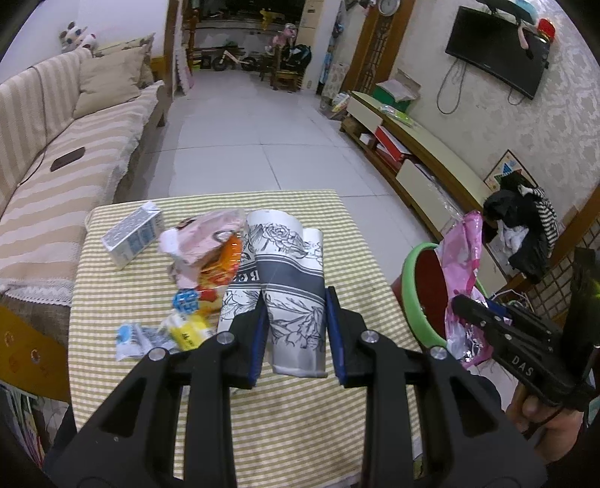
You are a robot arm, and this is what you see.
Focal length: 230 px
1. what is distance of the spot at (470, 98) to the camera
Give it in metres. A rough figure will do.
1.03 m.
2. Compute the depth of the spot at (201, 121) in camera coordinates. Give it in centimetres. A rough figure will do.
162 cm.
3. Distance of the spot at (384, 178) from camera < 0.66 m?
No.
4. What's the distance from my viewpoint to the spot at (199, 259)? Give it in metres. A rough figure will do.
0.23 m.
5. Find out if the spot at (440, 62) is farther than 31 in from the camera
Yes.
